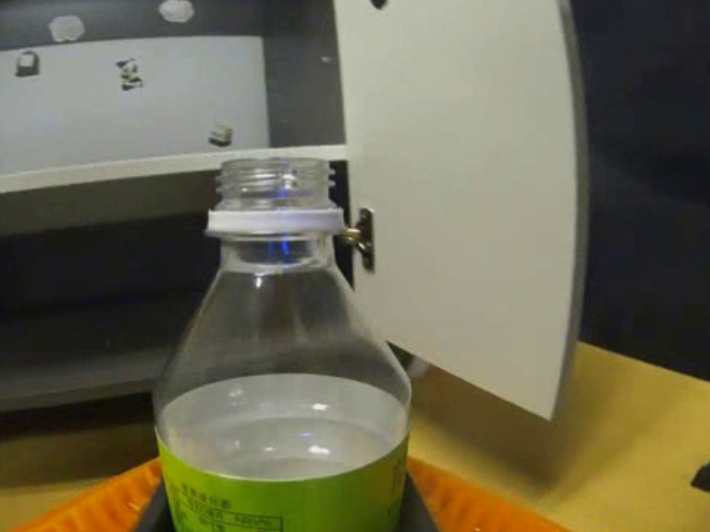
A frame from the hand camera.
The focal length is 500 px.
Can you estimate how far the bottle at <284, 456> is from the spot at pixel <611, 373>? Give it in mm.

564 mm

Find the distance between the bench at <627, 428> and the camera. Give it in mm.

421 mm

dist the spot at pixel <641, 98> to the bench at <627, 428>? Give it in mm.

832 mm

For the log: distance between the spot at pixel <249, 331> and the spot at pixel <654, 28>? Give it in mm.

1233 mm

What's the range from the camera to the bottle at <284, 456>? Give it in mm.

92 mm

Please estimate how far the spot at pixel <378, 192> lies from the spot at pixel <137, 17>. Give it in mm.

454 mm

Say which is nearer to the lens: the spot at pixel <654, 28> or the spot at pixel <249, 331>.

the spot at pixel <249, 331>

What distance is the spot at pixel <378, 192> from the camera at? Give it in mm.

415 mm

